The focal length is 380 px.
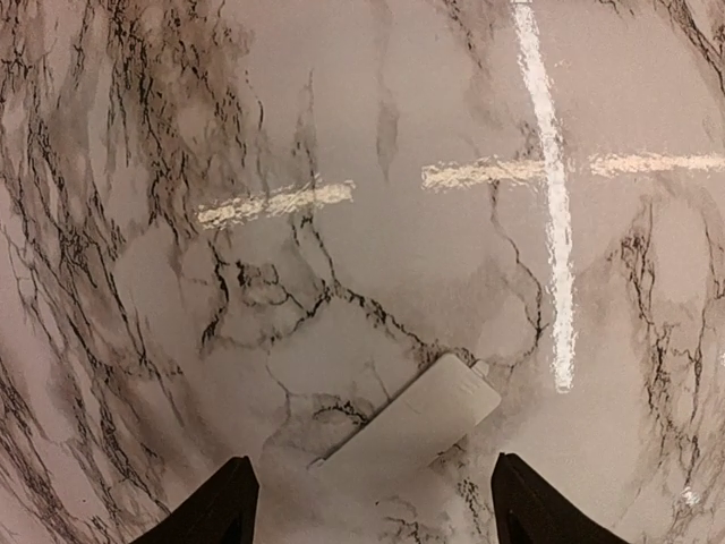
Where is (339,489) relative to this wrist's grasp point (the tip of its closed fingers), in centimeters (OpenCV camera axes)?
(-1.1, 1.8, 2.5)

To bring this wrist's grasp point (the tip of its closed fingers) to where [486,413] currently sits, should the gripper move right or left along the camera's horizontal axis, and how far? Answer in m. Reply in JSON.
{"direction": "right", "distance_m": 0.034}

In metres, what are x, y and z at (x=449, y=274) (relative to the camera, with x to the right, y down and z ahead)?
(0.021, -0.001, 0.100)

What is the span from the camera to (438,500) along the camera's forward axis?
0.383ft

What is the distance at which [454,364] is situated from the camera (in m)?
0.105

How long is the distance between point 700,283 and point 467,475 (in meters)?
0.103

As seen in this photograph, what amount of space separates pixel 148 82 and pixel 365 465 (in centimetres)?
13.8

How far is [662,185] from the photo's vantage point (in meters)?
0.090

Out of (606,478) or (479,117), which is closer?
(479,117)

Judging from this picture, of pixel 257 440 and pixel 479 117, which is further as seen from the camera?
pixel 257 440

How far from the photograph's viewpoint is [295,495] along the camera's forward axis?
0.120 meters

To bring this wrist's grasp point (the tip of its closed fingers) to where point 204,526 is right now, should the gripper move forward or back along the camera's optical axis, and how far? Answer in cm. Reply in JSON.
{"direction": "back", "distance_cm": 3.1}

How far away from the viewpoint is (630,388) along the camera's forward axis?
0.104 meters

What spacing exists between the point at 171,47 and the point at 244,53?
0.025 m

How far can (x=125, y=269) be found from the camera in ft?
0.343

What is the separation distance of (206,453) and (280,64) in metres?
0.127

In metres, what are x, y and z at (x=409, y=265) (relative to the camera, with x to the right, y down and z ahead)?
(0.010, -0.004, 0.100)

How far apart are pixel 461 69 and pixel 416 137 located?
23 mm

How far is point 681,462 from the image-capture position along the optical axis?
0.111 meters

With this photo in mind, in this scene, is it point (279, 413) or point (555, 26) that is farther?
point (279, 413)

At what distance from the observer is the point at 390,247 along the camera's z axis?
0.099 m

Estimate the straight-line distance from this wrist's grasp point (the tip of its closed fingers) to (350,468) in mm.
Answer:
25

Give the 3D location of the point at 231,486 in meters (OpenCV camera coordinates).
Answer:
(-0.033, 0.049, 0.078)

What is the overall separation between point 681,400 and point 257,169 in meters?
0.164

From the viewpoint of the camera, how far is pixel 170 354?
11.0 cm
